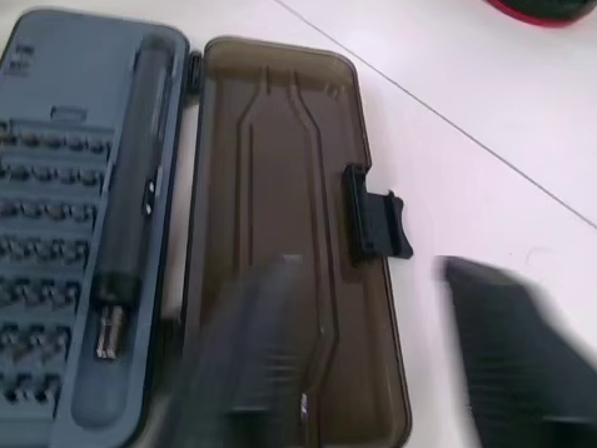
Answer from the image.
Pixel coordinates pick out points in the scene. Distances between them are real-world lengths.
The straight-line distance between the spot at pixel 447,128 and the spot at pixel 303,26 is 11 cm.
For the spot at pixel 66,303 versus the spot at pixel 474,272, the deeper object is the spot at pixel 66,303.
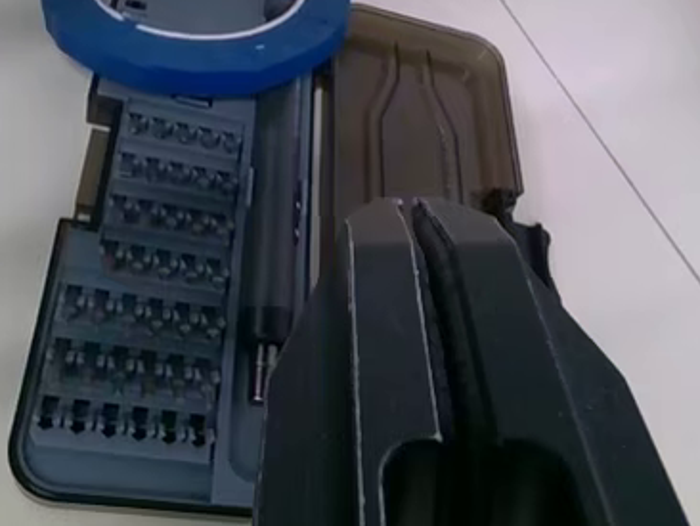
The straight-line distance between the spot at pixel 528,31 and the spot at pixel 138,264 is 26 cm.
For the spot at pixel 588,127 versus the spot at pixel 467,190, the deeper object is the spot at pixel 588,127.
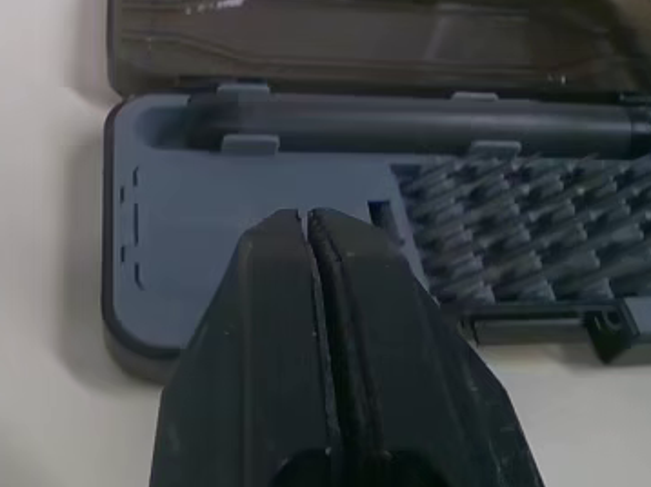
The straight-line distance between the spot at pixel 122,2 and the spot at pixel 630,338 is 18 cm.
For the spot at pixel 360,20 versus the spot at pixel 110,417, the deeper object is the spot at pixel 360,20.
